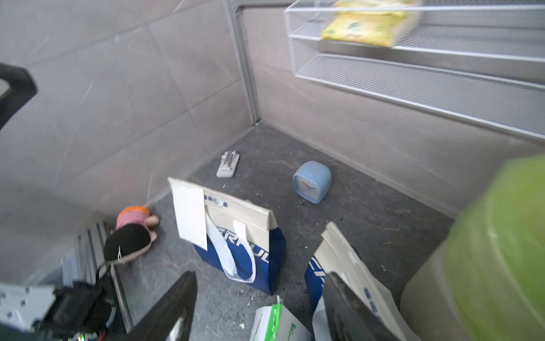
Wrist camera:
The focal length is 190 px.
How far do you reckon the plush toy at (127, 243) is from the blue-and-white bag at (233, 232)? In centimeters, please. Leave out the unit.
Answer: 34.9
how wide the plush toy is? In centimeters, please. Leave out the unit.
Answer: 9.7
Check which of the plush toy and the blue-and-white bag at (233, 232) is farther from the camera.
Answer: plush toy
